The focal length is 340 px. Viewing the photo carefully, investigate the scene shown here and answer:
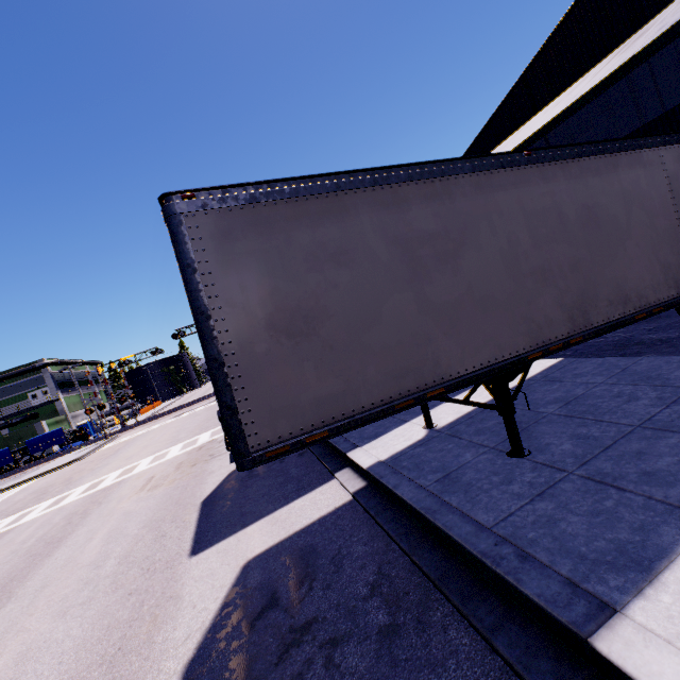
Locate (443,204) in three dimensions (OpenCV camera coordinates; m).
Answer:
(1.32, -1.72, 4.33)

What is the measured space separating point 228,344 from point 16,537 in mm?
14289

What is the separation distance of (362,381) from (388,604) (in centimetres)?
223

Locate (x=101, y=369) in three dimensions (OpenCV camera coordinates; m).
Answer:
(-31.26, 3.83, 44.56)

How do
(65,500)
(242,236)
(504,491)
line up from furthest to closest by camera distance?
1. (65,500)
2. (504,491)
3. (242,236)

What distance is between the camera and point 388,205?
13.4 ft

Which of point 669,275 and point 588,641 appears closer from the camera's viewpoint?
point 588,641

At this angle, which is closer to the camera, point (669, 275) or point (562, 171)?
point (562, 171)

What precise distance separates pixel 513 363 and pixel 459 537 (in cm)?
221

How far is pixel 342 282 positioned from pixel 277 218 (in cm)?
98

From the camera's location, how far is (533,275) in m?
4.69

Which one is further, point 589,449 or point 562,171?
point 562,171

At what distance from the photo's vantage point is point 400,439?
22.1 ft

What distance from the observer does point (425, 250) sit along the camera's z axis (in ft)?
13.8

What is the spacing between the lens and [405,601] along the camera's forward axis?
337 centimetres

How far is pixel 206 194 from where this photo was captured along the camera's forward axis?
11.5 feet

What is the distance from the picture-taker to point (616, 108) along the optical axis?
12.1 meters

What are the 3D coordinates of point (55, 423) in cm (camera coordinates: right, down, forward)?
(-4444, 1304, 5316)

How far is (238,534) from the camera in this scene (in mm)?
5945

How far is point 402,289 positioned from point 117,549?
816 centimetres

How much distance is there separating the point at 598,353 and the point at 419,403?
792 cm

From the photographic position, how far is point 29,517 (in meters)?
13.7

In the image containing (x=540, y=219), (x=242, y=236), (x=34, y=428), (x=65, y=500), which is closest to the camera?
(x=242, y=236)
